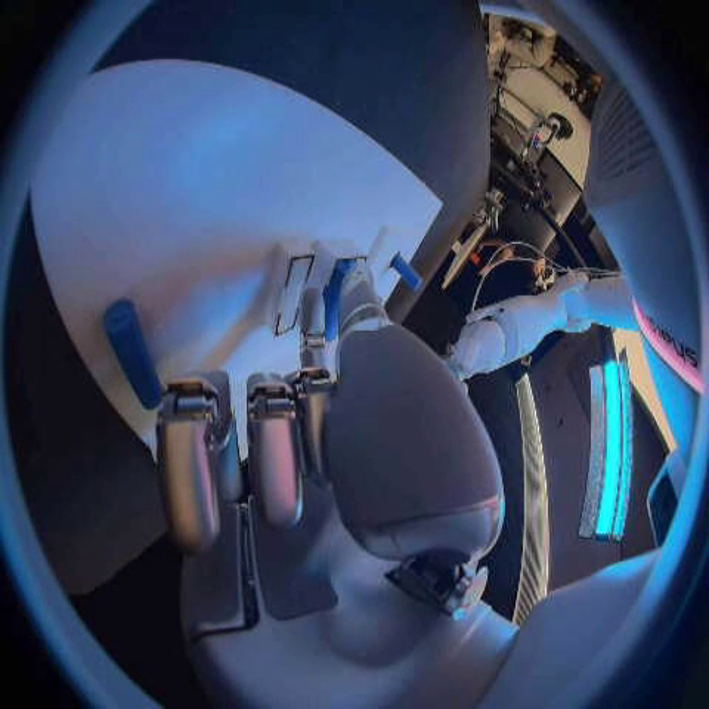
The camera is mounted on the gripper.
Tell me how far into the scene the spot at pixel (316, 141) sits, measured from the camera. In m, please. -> 0.078 metres
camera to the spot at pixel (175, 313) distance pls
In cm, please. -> 7.5 centimetres
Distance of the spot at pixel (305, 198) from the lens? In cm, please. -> 9.9 centimetres
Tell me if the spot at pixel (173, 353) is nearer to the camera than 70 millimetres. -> no
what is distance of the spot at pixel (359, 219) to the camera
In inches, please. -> 5.8 inches
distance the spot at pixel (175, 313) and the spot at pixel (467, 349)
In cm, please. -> 44.4 centimetres
